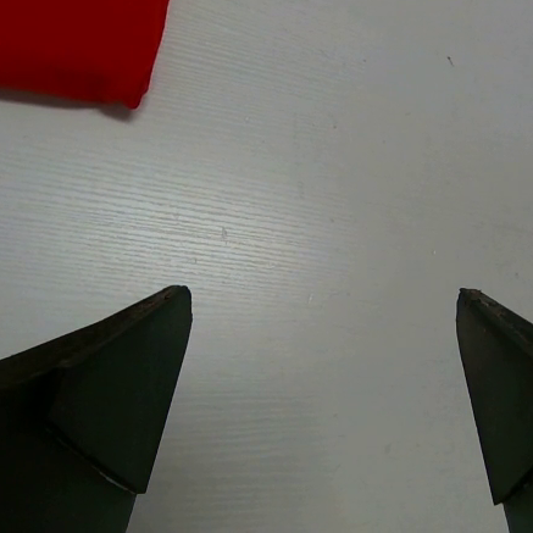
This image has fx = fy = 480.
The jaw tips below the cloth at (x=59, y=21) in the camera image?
yes

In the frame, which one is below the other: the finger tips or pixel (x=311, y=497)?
pixel (x=311, y=497)

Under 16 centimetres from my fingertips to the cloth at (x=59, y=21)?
no

